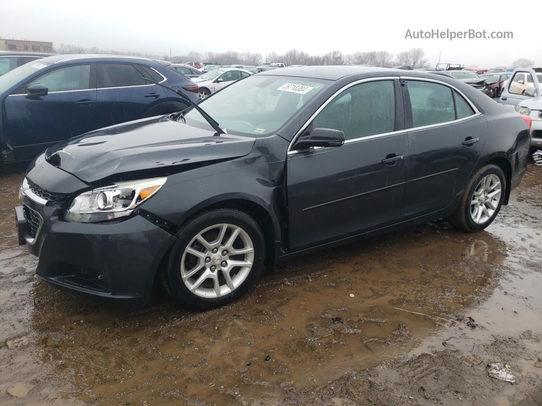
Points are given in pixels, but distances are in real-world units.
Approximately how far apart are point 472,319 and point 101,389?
2456 mm

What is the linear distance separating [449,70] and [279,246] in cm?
2558

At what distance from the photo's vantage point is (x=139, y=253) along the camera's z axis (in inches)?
104

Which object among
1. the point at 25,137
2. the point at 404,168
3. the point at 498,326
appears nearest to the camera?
the point at 498,326

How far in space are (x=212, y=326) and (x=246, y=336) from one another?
25 cm

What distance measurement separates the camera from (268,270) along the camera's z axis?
145 inches

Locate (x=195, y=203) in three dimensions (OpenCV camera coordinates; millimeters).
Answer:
(-471, 1, 2764)

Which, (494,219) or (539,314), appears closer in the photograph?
(539,314)

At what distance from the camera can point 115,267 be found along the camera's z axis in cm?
263

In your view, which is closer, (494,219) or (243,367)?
(243,367)

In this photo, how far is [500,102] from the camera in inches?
444

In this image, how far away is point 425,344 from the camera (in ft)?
9.20

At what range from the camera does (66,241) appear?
2.63m

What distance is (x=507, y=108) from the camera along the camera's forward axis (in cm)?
469

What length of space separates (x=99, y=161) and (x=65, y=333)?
1.11 metres

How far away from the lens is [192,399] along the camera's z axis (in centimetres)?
227

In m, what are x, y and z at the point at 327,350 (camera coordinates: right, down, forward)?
(0.34, 0.90, 2.69)

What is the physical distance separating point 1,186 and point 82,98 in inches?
64.0

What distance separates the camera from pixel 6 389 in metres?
2.30

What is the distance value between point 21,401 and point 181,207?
130 cm

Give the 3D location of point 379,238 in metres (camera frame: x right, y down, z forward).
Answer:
(1.12, 0.36, 4.53)

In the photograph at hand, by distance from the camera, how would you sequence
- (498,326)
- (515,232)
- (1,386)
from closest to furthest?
1. (1,386)
2. (498,326)
3. (515,232)

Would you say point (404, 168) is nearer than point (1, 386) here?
No
